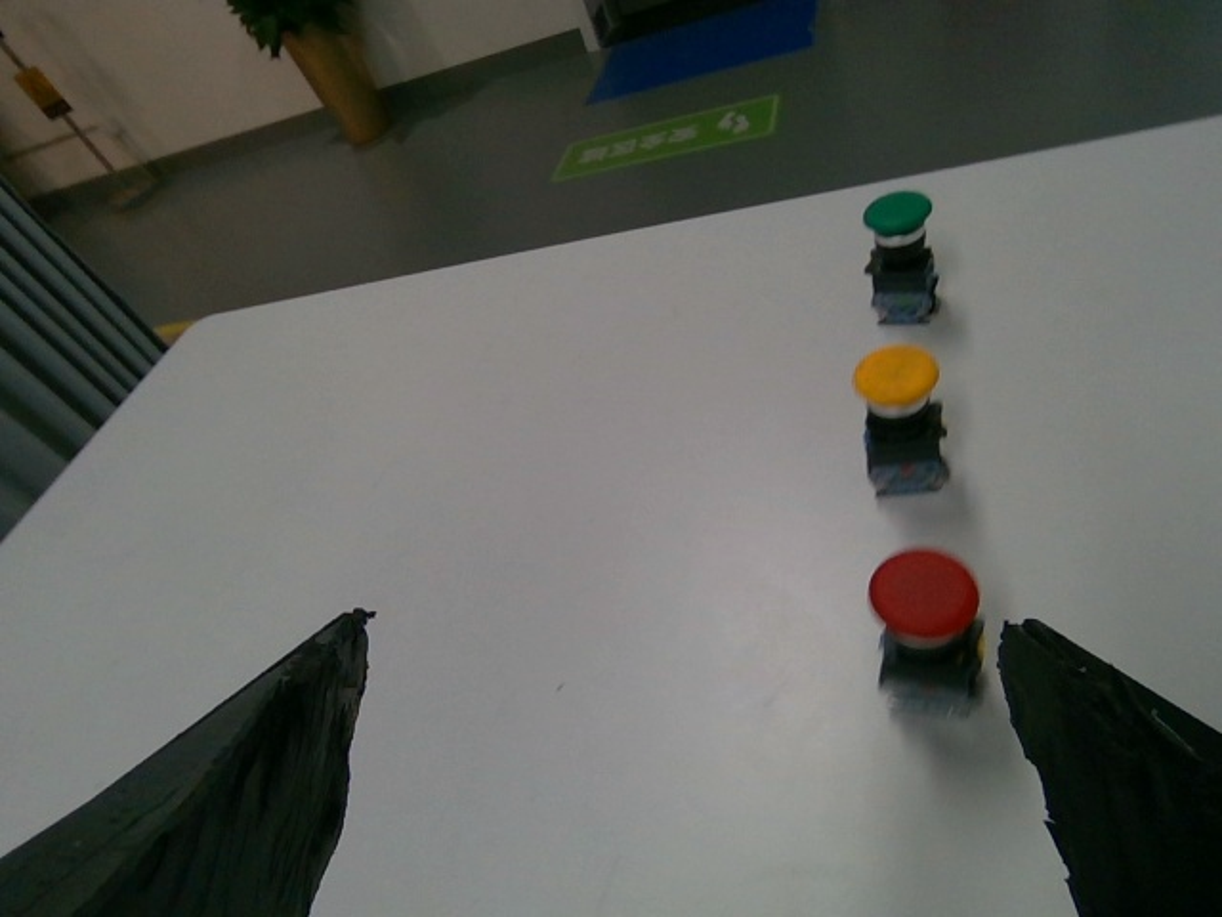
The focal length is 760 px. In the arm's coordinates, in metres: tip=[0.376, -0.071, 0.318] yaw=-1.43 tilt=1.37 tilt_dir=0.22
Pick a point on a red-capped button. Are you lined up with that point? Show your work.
Red-capped button: pixel (923, 593)
Spot straight below the gripper: below the picture
Offset right in the picture ≈ 0.052 m
Offset up in the picture ≈ 0.120 m
Picture right, in the arm's axes = (cos(yaw), sin(yaw)) = (cos(-1.43), sin(-1.43)) = (0.140, -0.990)
Picture up, in the arm's axes = (-sin(yaw), cos(yaw)) = (0.990, 0.140)
Move = offset right × picture right + offset up × picture up = 0.052 × (0.140, -0.990) + 0.120 × (0.990, 0.140) = (0.126, -0.035) m
Target = tip + move = (0.376, -0.071) + (0.126, -0.035) = (0.502, -0.106) m
Distance to move = √(0.126² + (-0.035)²) = 0.131 m
Lined up (within 0.02 m)? 0.131 ≥ 0.02, so no
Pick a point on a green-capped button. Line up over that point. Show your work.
Green-capped button: pixel (898, 214)
Spot straight below the gripper: below the picture
Offset right in the picture ≈ 0.111 m
Offset up in the picture ≈ 0.367 m
Picture right, in the arm's axes = (cos(yaw), sin(yaw)) = (cos(-1.43), sin(-1.43)) = (0.140, -0.990)
Picture up, in the arm's axes = (-sin(yaw), cos(yaw)) = (0.990, 0.140)
Move = offset right × picture right + offset up × picture up = 0.111 × (0.140, -0.990) + 0.367 × (0.990, 0.140) = (0.379, -0.059) m
Target = tip + move = (0.376, -0.071) + (0.379, -0.059) = (0.755, -0.130) m
Distance to move = √(0.379² + (-0.059)²) = 0.384 m
Lined up before the move (within 0.02 m)? 0.384 ≥ 0.02, so no
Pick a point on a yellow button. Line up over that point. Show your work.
Yellow button: pixel (898, 377)
Spot straight below the gripper: below the picture
Offset right in the picture ≈ 0.075 m
Offset up in the picture ≈ 0.239 m
Picture right, in the arm's axes = (cos(yaw), sin(yaw)) = (cos(-1.43), sin(-1.43)) = (0.140, -0.990)
Picture up, in the arm's axes = (-sin(yaw), cos(yaw)) = (0.990, 0.140)
Move = offset right × picture right + offset up × picture up = 0.075 × (0.140, -0.990) + 0.239 × (0.990, 0.140) = (0.247, -0.041) m
Target = tip + move = (0.376, -0.071) + (0.247, -0.041) = (0.623, -0.112) m
Distance to move = √(0.247² + (-0.041)²) = 0.250 m
Lined up before the move (within 0.02 m)? 0.250 ≥ 0.02, so no
